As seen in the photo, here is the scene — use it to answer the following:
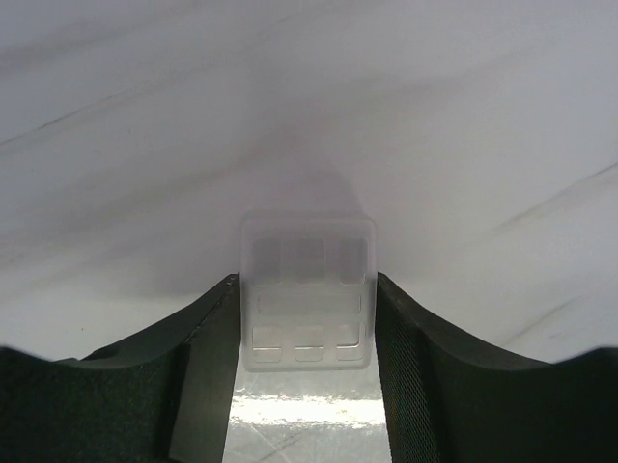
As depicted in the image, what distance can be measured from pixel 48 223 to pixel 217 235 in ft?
0.213

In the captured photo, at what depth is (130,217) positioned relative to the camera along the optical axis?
14.7cm

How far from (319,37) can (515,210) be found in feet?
0.350

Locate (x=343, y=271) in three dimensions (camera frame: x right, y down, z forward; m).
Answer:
(0.013, 0.015, 0.143)

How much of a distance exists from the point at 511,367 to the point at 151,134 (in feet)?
0.447

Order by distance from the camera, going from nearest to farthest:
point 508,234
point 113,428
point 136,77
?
point 113,428 < point 136,77 < point 508,234

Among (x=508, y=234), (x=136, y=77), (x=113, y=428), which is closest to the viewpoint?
(x=113, y=428)

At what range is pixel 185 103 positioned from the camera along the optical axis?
0.460 ft

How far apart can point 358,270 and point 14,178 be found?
0.135 m

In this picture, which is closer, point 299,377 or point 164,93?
point 164,93

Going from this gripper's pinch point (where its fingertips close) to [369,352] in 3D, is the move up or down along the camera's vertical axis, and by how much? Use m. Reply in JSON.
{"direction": "down", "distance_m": 0.029}

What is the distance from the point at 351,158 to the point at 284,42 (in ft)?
0.162

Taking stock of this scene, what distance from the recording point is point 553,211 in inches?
6.34

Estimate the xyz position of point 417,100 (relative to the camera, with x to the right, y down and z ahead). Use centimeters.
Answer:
(4.2, -5.2, 14.7)

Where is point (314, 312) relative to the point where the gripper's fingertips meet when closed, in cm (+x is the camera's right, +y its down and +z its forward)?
(0.8, 1.2, -0.6)

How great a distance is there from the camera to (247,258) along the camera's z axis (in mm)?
140

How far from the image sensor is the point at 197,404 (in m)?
0.088

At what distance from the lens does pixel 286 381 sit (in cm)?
16.6

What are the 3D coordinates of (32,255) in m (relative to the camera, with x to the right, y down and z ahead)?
(-0.109, 0.009, 0.147)

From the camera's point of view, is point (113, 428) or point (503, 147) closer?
point (113, 428)

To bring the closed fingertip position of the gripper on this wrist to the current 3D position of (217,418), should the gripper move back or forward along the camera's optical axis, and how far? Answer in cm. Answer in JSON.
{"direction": "back", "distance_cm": 4.4}

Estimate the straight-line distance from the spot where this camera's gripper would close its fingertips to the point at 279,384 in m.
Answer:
0.052

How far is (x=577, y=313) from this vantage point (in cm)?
17.2

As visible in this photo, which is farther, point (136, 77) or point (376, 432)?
point (376, 432)

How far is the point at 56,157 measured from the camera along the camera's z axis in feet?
0.461

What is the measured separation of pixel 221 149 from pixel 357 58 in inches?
2.44

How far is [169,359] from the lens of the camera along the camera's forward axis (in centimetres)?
7.1
